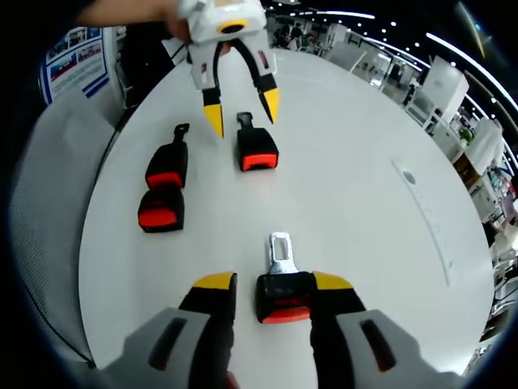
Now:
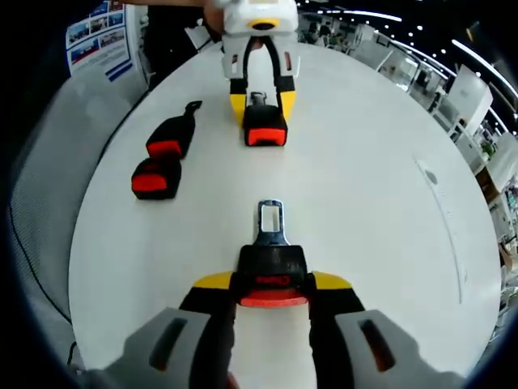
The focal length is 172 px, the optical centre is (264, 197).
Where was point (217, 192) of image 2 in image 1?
[222, 220]
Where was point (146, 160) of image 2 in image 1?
[148, 194]
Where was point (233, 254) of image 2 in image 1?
[248, 275]
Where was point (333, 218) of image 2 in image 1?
[328, 231]
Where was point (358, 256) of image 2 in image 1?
[352, 260]
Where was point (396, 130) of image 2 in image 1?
[375, 135]
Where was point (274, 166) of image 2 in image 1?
[270, 189]
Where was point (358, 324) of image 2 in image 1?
on the gripper
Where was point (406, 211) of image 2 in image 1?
[390, 214]
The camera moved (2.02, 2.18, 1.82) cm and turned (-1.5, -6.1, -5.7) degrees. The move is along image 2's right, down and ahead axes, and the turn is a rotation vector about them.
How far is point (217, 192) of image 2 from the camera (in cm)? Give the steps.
In image 1: (222, 220)
Lens distortion: small
Corrected for the turn = (222, 220) rotated by (1.5, 6.1, 5.7) degrees = (239, 212)
Parallax in x = 239 - 217 = 22 px
Pixels from centre = 239 - 264 = -25 px
Depth = (focal length * move right - pixels from centre * move ahead) / parallax = (172 * 2.02 - (-25) * 1.82) / 22 = (347.44 - (-45.5)) / 22 = 392.94 / 22 = 17.9 cm
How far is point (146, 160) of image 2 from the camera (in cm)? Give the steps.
In image 1: (148, 194)
Lens distortion: too large to triangulate
Depth ≈ 14.8 cm
